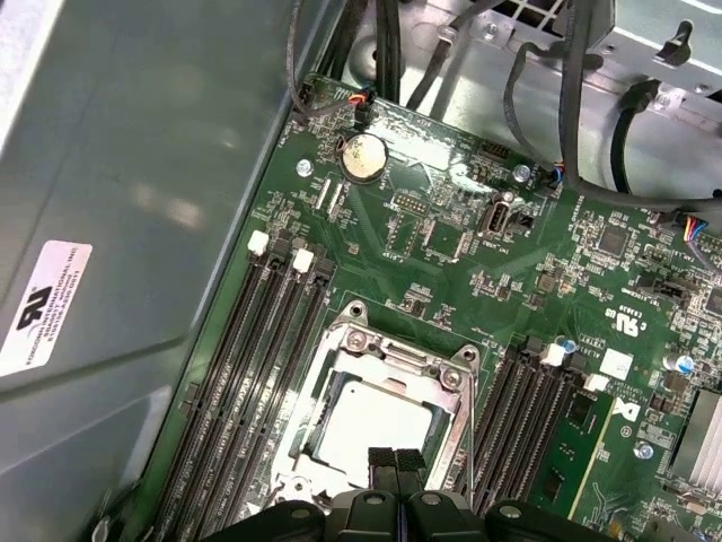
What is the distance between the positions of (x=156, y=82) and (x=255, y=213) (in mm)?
105

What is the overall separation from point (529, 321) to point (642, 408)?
0.067 meters

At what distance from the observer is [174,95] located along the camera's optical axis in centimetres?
11.2

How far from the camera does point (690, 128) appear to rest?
0.223 metres

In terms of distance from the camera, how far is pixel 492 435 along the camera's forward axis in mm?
204

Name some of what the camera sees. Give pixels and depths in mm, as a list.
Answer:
- board (451, 243): 207 mm
- dull silver cpu (379, 419): 197 mm
- cover (395, 352): 199 mm

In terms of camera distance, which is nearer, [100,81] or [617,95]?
[100,81]

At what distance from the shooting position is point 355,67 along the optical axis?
8.82 inches

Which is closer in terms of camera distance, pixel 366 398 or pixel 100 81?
pixel 100 81

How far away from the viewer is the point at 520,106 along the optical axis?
22.2cm

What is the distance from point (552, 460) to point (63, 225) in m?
0.201

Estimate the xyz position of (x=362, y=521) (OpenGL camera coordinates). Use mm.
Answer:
(0, -51, -94)

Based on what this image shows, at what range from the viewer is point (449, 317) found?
20.6 cm

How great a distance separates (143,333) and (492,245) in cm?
15.0

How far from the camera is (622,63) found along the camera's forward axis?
0.451 ft

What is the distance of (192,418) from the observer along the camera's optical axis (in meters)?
0.200

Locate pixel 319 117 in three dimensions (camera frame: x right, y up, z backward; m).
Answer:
(-0.019, 0.074, -0.208)

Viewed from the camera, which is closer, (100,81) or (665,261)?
(100,81)
